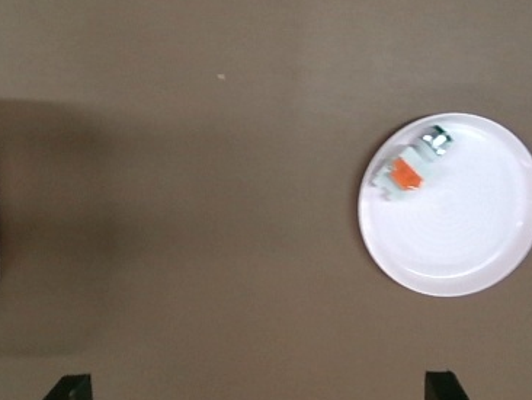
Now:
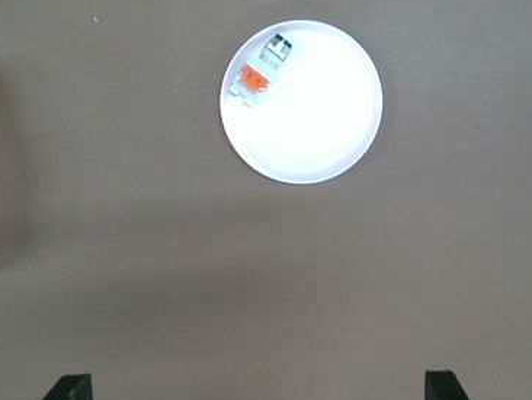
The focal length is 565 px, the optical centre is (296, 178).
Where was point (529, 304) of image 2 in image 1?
out of view
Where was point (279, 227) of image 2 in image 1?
[401, 339]
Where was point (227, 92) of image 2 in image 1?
[368, 183]
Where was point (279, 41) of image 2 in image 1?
[439, 134]
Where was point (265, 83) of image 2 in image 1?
[417, 181]
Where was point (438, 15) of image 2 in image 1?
out of view
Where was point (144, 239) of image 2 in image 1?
[243, 337]
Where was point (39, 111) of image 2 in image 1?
[139, 176]
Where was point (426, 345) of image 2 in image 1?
out of view
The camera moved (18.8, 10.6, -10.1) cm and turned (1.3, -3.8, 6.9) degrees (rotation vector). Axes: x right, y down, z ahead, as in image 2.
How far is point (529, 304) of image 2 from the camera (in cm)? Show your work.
Same point in image 1: out of view, so can't triangulate
Depth ≈ 68.0 cm
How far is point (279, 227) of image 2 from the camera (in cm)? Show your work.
Same point in image 1: (401, 339)
Lens distortion: small
Corrected for the turn = (401, 339) rotated by (-1.3, 3.8, -6.9) degrees = (461, 339)
Shift in x = 461 - 279 = 182 px
Pixels from centre = 461 - 296 = 165 px
Depth = (focal length · move right - pixels from centre · move ahead) / shift = (565 · 18.8 - 165 · (-10.1)) / 182 = (10622 - (-1666.5)) / 182 = 12288.5 / 182 = 67.5 cm
